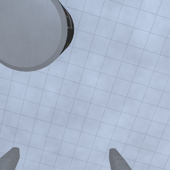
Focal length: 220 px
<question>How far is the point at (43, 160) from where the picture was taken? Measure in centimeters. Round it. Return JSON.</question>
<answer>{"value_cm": 32}</answer>
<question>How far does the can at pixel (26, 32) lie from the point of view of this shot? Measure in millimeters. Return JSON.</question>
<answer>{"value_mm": 159}</answer>
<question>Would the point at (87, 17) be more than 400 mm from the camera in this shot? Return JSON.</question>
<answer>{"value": false}</answer>
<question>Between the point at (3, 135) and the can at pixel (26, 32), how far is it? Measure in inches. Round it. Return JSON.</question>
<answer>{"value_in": 8}</answer>
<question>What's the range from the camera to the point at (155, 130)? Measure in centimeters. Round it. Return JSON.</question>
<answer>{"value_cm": 31}</answer>
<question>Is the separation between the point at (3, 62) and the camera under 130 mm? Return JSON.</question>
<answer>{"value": false}</answer>
